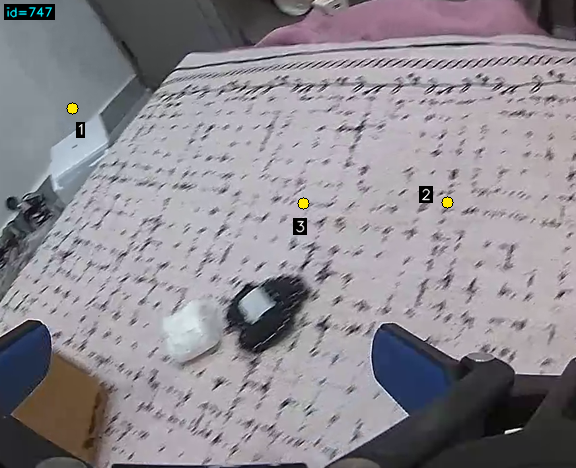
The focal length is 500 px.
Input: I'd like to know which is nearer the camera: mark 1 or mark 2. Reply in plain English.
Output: In the comparison between mark 1 and mark 2, the closer to the camera is mark 2.
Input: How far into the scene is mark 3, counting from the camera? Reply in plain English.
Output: The estimated depth of mark 3 from the camera is 0.432 m.
